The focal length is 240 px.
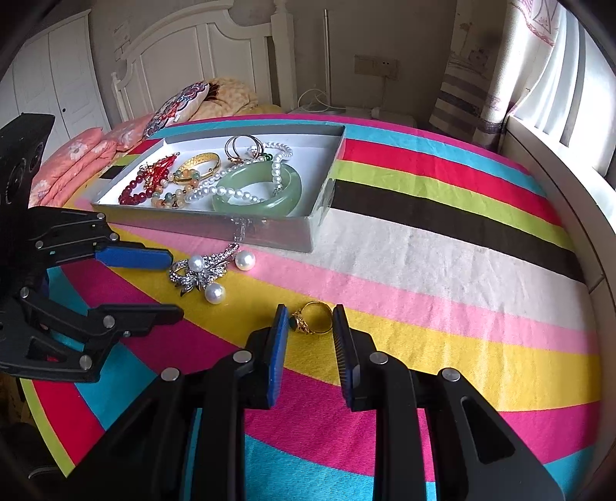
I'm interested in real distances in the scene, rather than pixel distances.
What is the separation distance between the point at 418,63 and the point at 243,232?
0.996 metres

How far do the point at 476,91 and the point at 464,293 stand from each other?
0.647m

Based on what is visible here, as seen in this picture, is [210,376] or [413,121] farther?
[413,121]

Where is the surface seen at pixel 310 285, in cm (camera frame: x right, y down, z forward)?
(0.0, 2.0, 14.9)

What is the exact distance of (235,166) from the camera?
0.747ft

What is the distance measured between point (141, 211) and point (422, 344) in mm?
241

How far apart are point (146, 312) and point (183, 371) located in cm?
4.1

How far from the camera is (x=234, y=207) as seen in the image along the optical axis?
0.561ft

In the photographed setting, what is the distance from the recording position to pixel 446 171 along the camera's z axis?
0.776 ft

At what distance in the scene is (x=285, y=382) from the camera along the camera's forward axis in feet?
0.363

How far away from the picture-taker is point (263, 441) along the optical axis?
0.089m

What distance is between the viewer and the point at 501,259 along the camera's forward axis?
0.150m

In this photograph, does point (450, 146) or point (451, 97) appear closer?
point (450, 146)

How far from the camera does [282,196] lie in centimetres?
17.4

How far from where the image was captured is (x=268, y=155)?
234 millimetres

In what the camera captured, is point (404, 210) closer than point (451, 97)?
Yes

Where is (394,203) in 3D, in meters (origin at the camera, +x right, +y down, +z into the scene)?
(0.075, -0.045, 0.197)

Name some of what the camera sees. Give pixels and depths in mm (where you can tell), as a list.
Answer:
- grey box (319, 207): 154 mm
- silver pearl brooch (199, 269): 151 mm
- green jade bangle (262, 193)
- striped bedspread (424, 269): 150 mm
- dark stone (293, 322)
